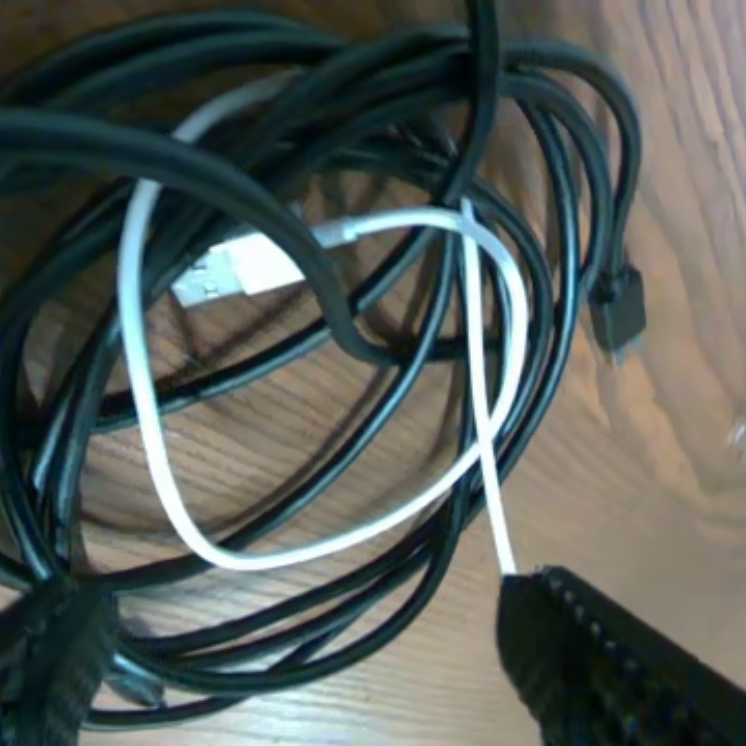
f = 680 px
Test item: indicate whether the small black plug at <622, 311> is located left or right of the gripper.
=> Right
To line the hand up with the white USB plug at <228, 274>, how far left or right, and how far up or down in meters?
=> Left: 0.01 metres / up: 0.03 metres
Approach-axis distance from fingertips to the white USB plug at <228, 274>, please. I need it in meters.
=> Approximately 0.05 metres
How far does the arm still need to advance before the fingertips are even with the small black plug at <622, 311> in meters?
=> Approximately 0.12 metres
